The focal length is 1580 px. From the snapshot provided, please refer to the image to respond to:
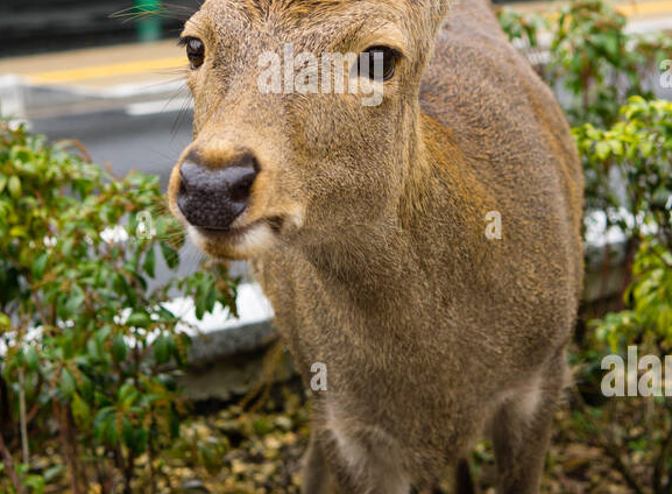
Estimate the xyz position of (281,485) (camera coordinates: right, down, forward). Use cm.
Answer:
(-20, 84, 571)

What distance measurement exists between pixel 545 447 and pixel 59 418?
1.36 meters

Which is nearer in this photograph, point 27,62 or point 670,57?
point 670,57

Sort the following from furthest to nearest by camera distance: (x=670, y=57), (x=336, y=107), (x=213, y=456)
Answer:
(x=670, y=57)
(x=213, y=456)
(x=336, y=107)

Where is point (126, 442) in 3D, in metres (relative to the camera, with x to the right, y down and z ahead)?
(-0.57, 0.53, 4.34)

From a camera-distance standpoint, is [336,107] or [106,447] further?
[106,447]

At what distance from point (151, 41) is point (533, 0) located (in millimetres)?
5276

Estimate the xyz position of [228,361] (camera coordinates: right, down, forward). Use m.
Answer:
(-0.40, 0.42, 5.94)

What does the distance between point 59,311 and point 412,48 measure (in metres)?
1.38

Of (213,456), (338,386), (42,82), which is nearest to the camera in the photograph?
(338,386)

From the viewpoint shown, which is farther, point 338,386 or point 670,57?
point 670,57

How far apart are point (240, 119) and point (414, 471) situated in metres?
1.27

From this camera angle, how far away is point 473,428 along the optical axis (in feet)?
13.3

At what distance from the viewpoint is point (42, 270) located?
4.44 metres

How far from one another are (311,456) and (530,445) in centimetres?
82

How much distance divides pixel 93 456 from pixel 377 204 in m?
1.75

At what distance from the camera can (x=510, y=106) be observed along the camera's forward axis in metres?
4.52

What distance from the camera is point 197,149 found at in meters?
3.03

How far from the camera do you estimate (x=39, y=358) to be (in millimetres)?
4272

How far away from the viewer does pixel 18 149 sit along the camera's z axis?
4.64m

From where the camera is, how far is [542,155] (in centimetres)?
450

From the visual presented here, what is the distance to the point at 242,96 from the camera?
3201 millimetres

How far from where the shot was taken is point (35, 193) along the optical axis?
15.5 feet
